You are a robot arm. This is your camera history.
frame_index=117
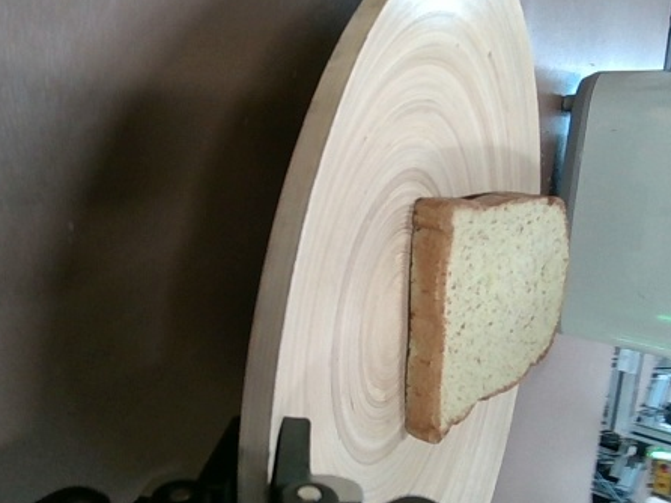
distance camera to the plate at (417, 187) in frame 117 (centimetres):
25.7
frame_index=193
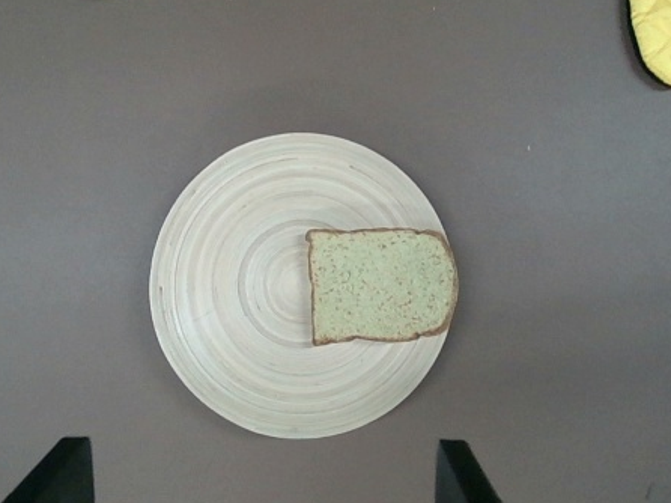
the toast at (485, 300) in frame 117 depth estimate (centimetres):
29.0
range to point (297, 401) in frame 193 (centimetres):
59.4
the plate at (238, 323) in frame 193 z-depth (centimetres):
60.0
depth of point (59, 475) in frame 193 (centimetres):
12.8
